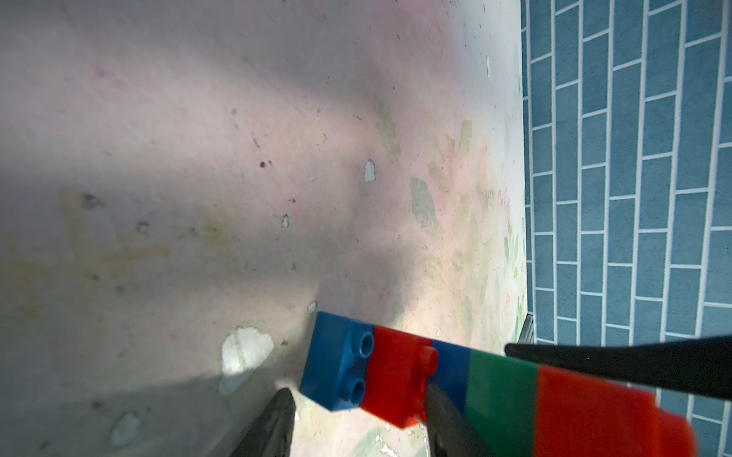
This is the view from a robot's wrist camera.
Q: depth check: point (295, 250) vs point (165, 122), which is farther
A: point (295, 250)
Q: Which of the two, point (326, 209) or point (500, 260), is further from the camera?
A: point (500, 260)
Q: Need the closer of point (292, 57) and point (471, 157) to the camera.
A: point (292, 57)
Q: Quick one: depth of point (413, 344)? Measure in cm. A rough figure will do.
A: 9 centimeters
Q: Point (471, 157) to point (413, 344), how far? Measure in cm. A rough figure will do.
A: 20 centimeters
